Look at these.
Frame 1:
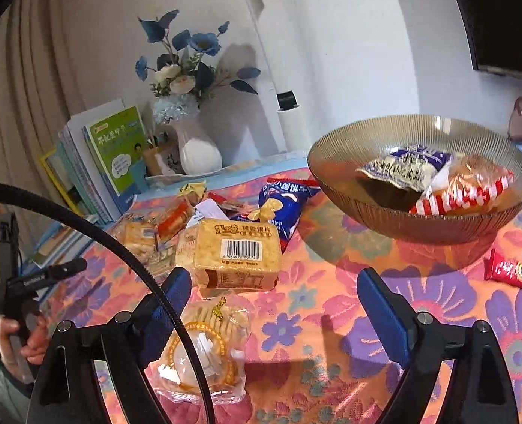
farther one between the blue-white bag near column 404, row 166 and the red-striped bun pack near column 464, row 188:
The blue-white bag
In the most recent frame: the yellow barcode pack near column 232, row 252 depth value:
8 inches
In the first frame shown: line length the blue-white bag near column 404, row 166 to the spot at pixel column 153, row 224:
15 inches
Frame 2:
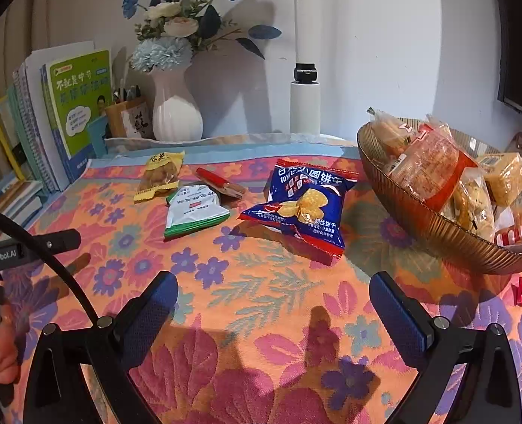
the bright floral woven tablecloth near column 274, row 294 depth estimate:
7 inches
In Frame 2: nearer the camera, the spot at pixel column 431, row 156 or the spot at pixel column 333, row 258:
The spot at pixel column 431, row 156
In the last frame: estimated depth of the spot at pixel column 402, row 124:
8 inches
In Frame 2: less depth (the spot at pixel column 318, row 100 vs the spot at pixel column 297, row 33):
The spot at pixel column 297, row 33
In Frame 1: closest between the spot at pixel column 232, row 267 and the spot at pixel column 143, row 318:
The spot at pixel column 143, row 318
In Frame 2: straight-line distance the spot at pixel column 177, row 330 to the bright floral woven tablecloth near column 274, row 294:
3 inches
